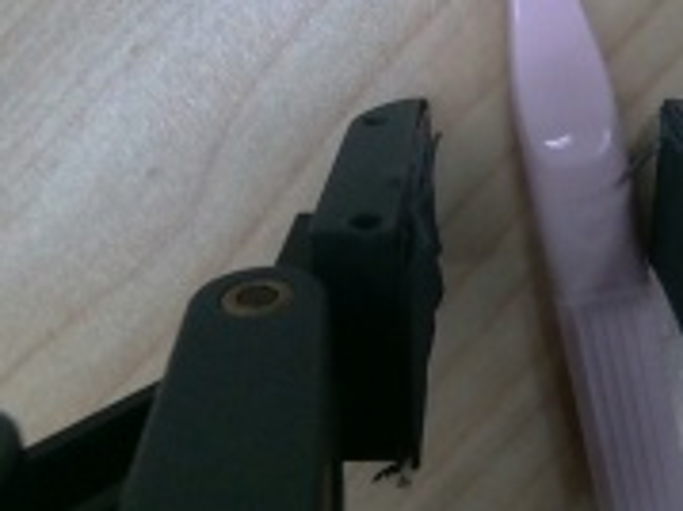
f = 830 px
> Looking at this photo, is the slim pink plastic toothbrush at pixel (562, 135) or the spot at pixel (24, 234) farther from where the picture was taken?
spot at pixel (24, 234)
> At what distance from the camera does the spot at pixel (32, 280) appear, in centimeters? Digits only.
12.5
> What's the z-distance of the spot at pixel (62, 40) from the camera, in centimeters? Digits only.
11.4
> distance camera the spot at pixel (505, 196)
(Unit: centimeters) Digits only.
11.1
